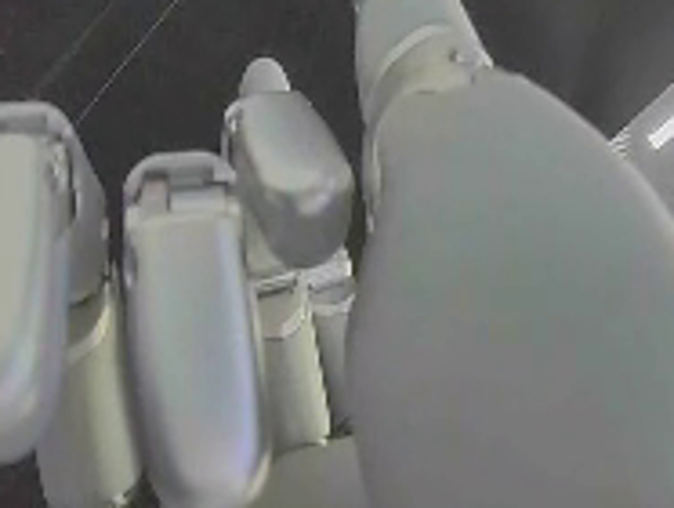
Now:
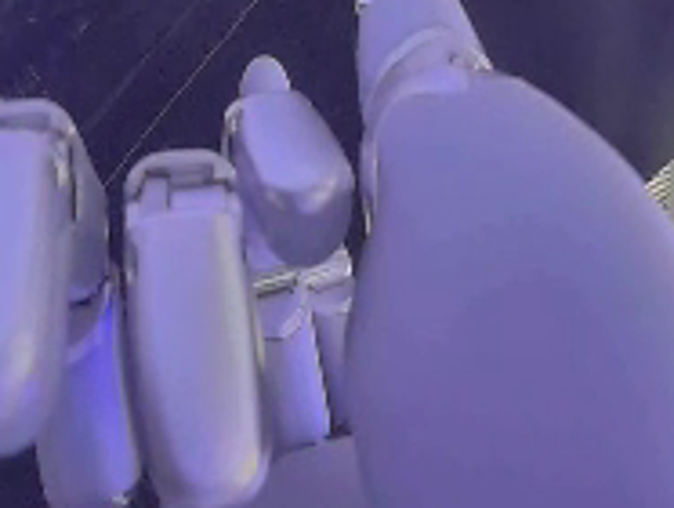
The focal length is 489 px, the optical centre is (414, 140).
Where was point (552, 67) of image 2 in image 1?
[509, 28]
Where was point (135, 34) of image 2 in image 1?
out of view
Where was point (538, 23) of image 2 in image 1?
out of view
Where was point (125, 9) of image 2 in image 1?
out of view
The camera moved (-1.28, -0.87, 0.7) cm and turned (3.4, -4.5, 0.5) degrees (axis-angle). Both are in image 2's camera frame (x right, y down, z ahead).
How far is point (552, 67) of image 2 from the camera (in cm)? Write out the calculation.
In image 1: (509, 28)
Lens distortion: too large to triangulate
Estimated depth: about 114.8 cm
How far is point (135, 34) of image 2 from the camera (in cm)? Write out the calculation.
In image 1: out of view, so can't triangulate
Estimated depth: about 68.9 cm
